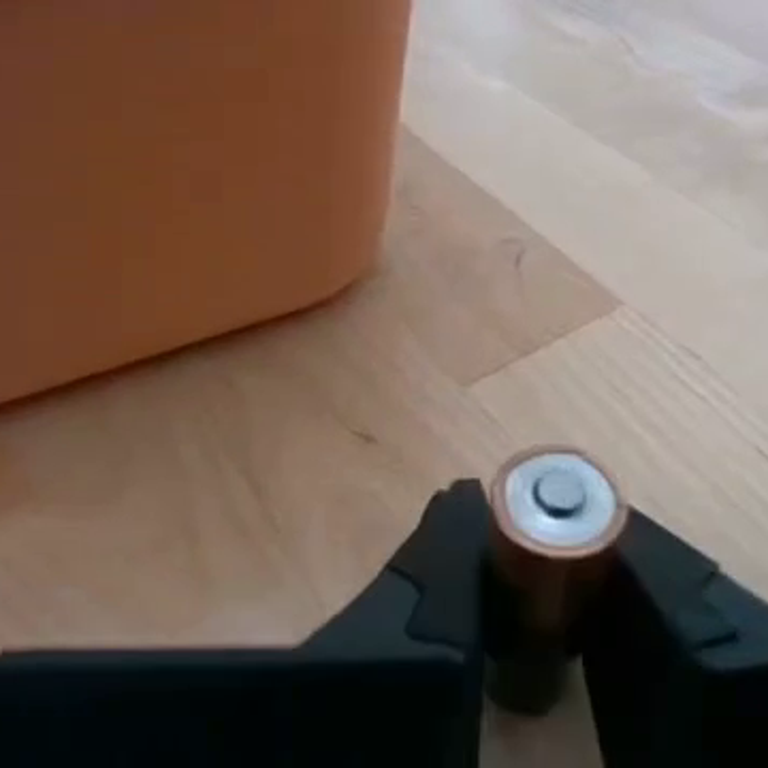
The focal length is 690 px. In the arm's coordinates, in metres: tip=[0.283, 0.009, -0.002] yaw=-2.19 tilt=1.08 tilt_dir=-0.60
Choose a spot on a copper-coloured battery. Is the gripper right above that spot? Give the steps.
Copper-coloured battery: at (551, 508)
Where the gripper would land: (529, 551)
Error right in the picture ≈ 0.000 m
Error up in the picture ≈ -0.016 m (measured in the arm's xy plane; from this camera angle, the point appears above the landing spot)
Picture right, in the arm's axes = (cos(yaw), sin(yaw)) = (cos(-2.19), sin(-2.19)) = (-0.580, -0.814)
Picture up, in the arm's axes = (-sin(yaw), cos(yaw)) = (0.814, -0.580)
Move = error right · picture right + error up · picture up = 0.000 · (-0.580, -0.814) + (-0.016) · (0.814, -0.580) = (-0.013, 0.009) m
New position = tip + move = (0.283, 0.009) + (-0.013, 0.009) = (0.270, 0.018) m
Distance to move = √((-0.013)² + 0.009²) = 0.016 m
Lined up (within 0.02 m)? 0.016 < 0.02, so yes
